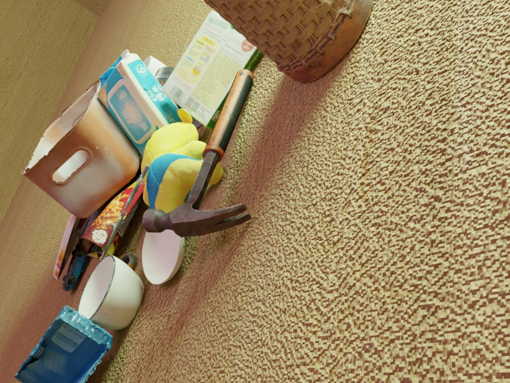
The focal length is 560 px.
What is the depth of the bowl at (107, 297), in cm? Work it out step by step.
Opposite edges: (128, 265), (96, 324)
Physical size parallel to the image plane: about 10.5 cm
Apparent size = sqrt((128 - 96)^2 + (324 - 265)^2) = 67 px
Depth = focal length * physical size / apparent size = 560 * 10.5 / 67 = 87.8 cm
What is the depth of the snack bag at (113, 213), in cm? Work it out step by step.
Opposite edges: (144, 187), (87, 254)
Physical size parallel to the image plane: about 16.6 cm
Apparent size = sqrt((144 - 87)^2 + (254 - 187)^2) = 88 px
Depth = focal length * physical size / apparent size = 560 * 16.6 / 88 = 105.6 cm
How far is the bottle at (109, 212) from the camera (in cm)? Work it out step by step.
Opposite edges: (132, 183), (99, 246)
Physical size parallel to the image plane: about 14.9 cm
Apparent size = sqrt((132 - 99)^2 + (246 - 183)^2) = 71 px
Depth = focal length * physical size / apparent size = 560 * 14.9 / 71 = 117.5 cm
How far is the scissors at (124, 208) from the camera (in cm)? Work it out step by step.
Opposite edges: (146, 166), (99, 261)
Physical size parallel to the image plane: about 16.5 cm
Apparent size = sqrt((146 - 99)^2 + (261 - 166)^2) = 106 px
Depth = focal length * physical size / apparent size = 560 * 16.5 / 106 = 87.2 cm
